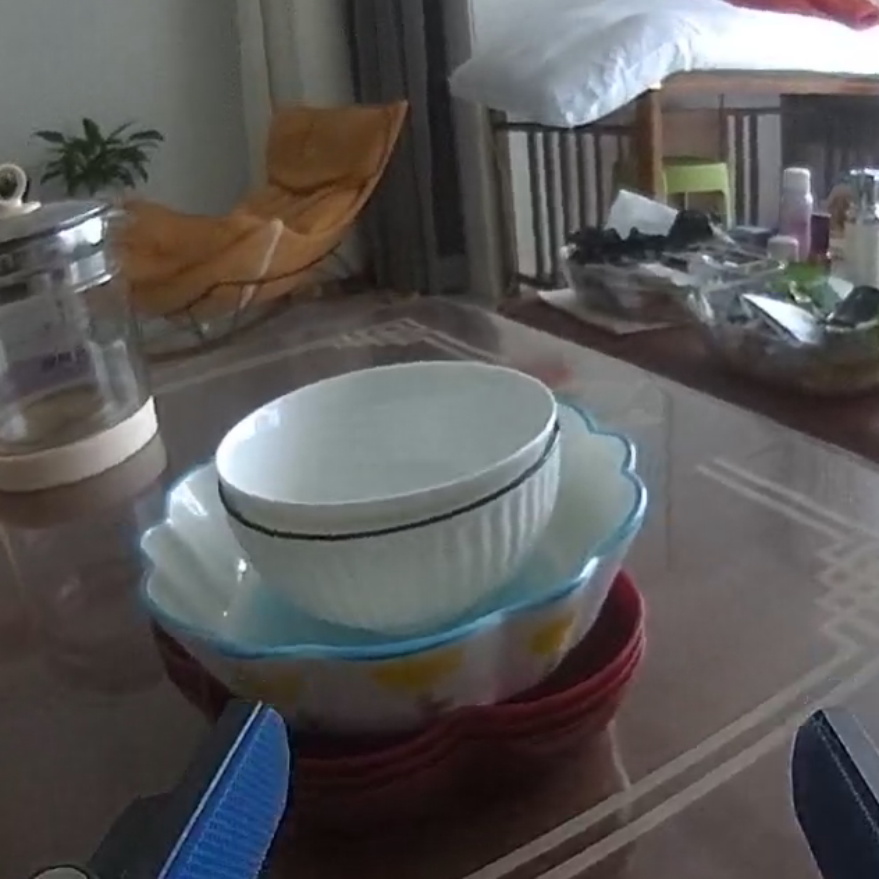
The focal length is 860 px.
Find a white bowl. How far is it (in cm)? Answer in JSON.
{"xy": [420, 438], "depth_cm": 29.8}
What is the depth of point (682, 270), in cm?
95.0
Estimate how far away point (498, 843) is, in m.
0.262
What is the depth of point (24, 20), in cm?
225.6
